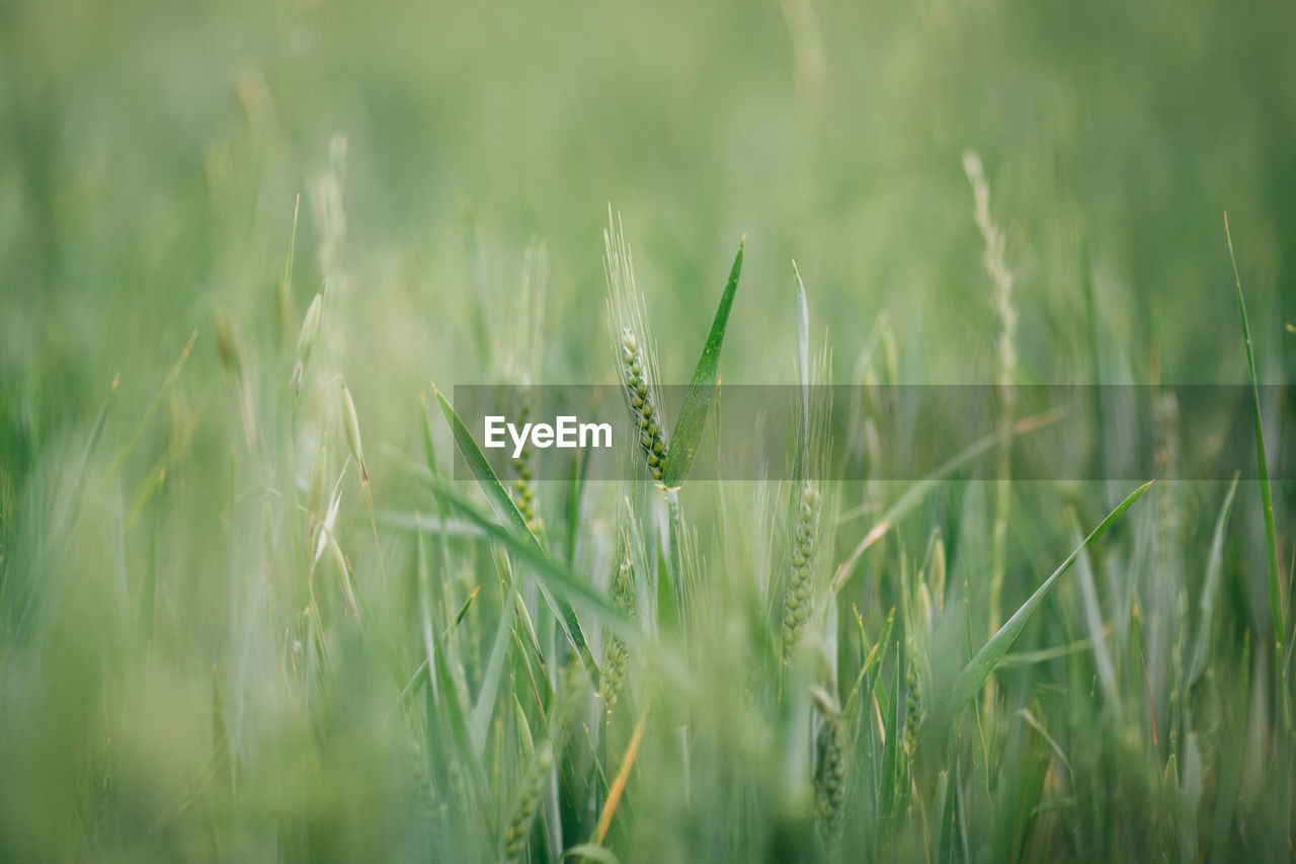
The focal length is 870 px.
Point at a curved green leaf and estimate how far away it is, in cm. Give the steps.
Position in the image: (519, 536)
Edge pixels: (431, 386), (597, 679)
Size in pixels = √((597 − 431)² + (679 − 386)²) = 337 px
Actual size ≈ 11.3 cm
Distance from the camera = focal length × actual size ÷ size in pixels = 870 × 11.3 ÷ 337 = 29.2 cm
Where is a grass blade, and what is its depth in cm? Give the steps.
Position in the image: (1259, 458)
Edge pixels: (1227, 217), (1282, 649)
Size in pixels = √((1282 − 1227)² + (649 − 217)²) = 435 px
Actual size ≈ 16.8 cm
Distance from the camera = focal length × actual size ÷ size in pixels = 870 × 16.8 ÷ 435 = 33.6 cm
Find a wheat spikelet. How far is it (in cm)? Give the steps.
Position in the image: (808, 513)
Edge pixels: (787, 660), (826, 349)
Size in pixels = √((826 − 787)² + (660 − 349)²) = 313 px
Actual size ≈ 10.8 cm
Distance from the camera = focal length × actual size ÷ size in pixels = 870 × 10.8 ÷ 313 = 30.0 cm
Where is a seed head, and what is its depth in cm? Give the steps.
Position in the image: (615, 642)
Edge pixels: (610, 711), (628, 544)
Size in pixels = √((628 − 610)² + (711 − 544)²) = 168 px
Actual size ≈ 6.0 cm
Distance from the camera = focal length × actual size ÷ size in pixels = 870 × 6.0 ÷ 168 = 31.1 cm
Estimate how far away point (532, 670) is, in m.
0.340
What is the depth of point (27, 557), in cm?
34.8
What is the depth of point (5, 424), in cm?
44.0
